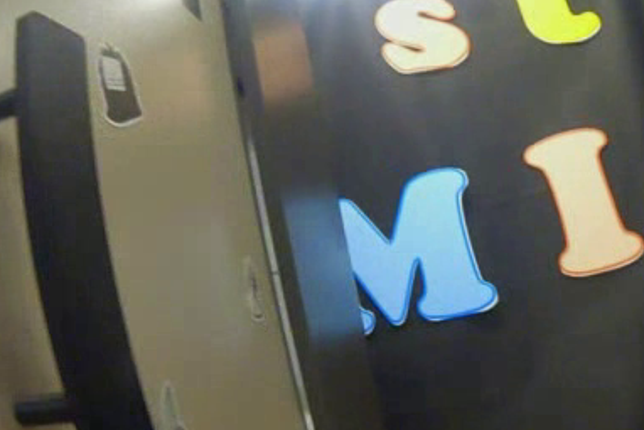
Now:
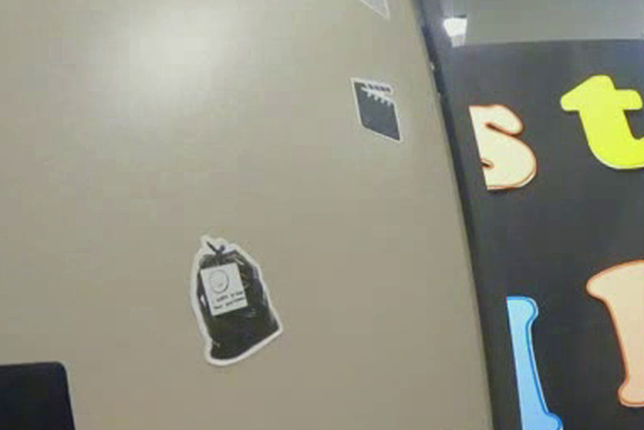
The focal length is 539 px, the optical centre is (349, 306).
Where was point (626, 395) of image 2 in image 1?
[567, 264]
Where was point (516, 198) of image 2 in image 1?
[448, 77]
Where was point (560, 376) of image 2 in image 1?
[495, 245]
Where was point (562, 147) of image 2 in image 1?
[497, 28]
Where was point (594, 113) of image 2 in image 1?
out of view
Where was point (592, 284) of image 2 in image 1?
[529, 153]
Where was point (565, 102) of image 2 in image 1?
out of view
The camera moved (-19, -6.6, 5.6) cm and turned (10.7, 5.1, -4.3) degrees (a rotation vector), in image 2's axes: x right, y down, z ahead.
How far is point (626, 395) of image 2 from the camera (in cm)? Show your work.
Same point in image 1: (567, 264)
Lens distortion: too large to triangulate
Depth by eye ≈ 85.4 cm
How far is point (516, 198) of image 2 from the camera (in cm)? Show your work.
Same point in image 1: (448, 77)
Lens distortion: too large to triangulate
Depth by eye ≈ 99.6 cm
